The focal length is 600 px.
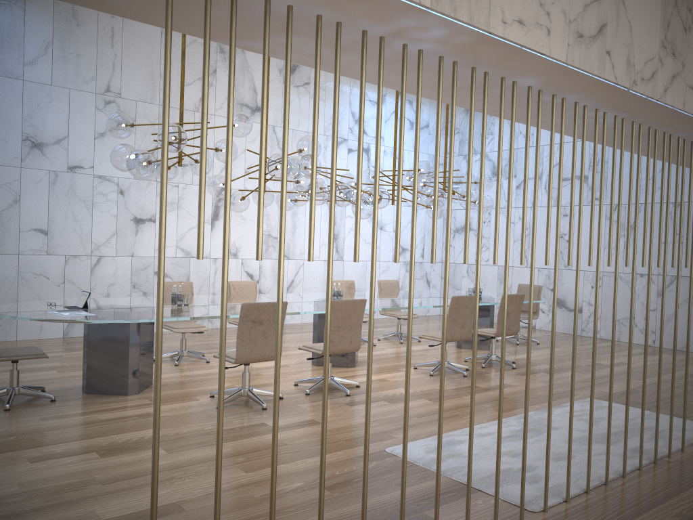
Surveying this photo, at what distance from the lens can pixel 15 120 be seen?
8.56 metres

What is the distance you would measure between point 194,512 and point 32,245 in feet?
22.1

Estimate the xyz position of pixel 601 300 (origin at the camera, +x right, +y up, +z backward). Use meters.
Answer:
(4.76, -0.76, -11.21)

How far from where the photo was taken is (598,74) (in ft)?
10.6

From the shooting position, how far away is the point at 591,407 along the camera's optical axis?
385 cm

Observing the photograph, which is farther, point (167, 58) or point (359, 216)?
point (359, 216)

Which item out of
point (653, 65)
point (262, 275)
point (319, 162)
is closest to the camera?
point (653, 65)

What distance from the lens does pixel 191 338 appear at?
944 cm

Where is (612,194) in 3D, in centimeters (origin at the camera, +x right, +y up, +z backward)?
(173, 43, -391)

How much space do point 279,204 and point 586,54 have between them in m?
5.06

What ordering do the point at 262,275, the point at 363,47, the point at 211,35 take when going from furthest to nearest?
the point at 262,275 > the point at 211,35 > the point at 363,47

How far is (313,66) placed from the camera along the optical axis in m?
3.24

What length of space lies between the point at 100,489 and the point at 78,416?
166cm

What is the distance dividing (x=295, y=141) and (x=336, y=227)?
1.95 m

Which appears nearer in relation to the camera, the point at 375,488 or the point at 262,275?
the point at 375,488

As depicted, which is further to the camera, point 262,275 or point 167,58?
point 262,275

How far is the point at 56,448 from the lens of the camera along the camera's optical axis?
171 inches

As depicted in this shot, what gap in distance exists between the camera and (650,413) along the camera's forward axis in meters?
5.89

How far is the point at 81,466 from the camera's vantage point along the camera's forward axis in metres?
4.02

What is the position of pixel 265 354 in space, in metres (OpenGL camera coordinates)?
(-0.76, -0.89, -5.66)

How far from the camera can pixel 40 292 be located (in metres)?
8.86

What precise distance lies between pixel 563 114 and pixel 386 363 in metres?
5.09

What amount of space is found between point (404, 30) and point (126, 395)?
4638 millimetres
